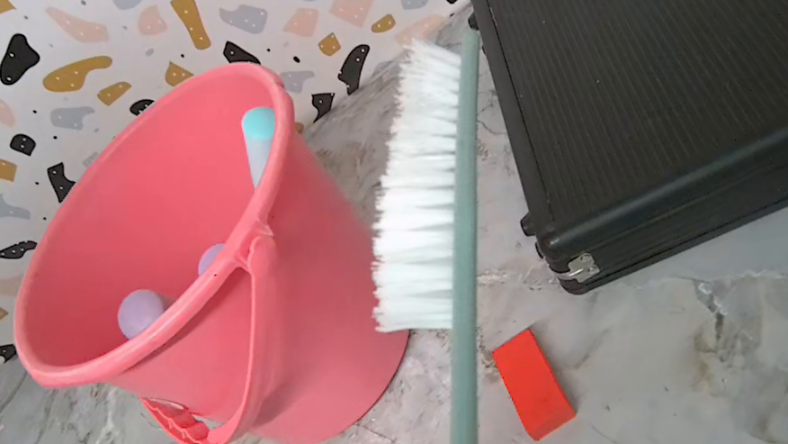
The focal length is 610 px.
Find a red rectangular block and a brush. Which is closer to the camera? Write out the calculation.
Red rectangular block: at (543, 408), depth ≈ 35.8 cm
Brush: at (424, 231), depth ≈ 11.9 cm
Compare the depths: 11.9 < 35.8
Answer: brush
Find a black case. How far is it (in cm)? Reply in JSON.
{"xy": [705, 89], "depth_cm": 35.3}
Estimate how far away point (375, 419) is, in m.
0.430
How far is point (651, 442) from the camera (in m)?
0.334
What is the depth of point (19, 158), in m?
0.623
